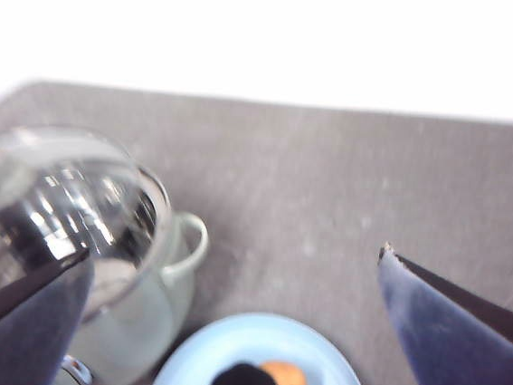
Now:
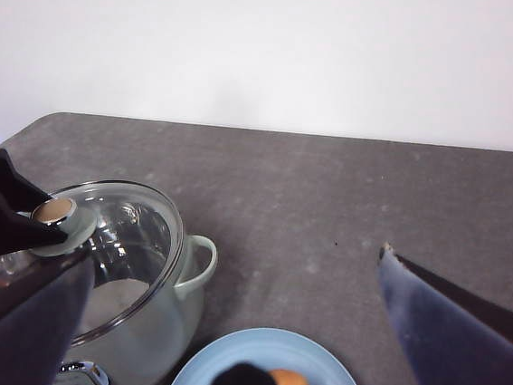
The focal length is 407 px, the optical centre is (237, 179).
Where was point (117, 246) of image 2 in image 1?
[100, 227]
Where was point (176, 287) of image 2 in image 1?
[164, 271]
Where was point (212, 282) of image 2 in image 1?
[202, 264]
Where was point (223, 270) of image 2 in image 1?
[215, 251]
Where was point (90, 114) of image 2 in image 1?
[72, 82]
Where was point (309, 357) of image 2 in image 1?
[306, 345]
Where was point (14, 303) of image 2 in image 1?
on the gripper
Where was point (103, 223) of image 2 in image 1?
[84, 202]
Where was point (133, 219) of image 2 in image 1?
[117, 197]
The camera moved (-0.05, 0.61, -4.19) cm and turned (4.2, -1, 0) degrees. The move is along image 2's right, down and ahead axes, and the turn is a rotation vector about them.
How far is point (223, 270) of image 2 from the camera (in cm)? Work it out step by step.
In image 1: (215, 251)
Lens distortion: small
Corrected for the turn = (215, 251) rotated by (-4.2, 1, 0) degrees = (222, 282)
Parallax in y = 282 - 270 = 12 px
Pixels from centre = 282 - 179 = 103 px
Depth = (focal length * move down - pixels from centre * move ahead) / parallax = (407 * 0.61 - 103 * (-4.19)) / 12 = (248.27 - (-431.57)) / 12 = 679.84 / 12 = 56.7 cm
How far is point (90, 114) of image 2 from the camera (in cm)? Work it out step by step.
In image 1: (72, 82)
Lens distortion: small
Corrected for the turn = (72, 82) rotated by (-4.2, 1, 0) degrees = (83, 114)
Parallax in x = 83 - 90 = -7 px, too small to triangulate
Estimated depth: about 102.6 cm
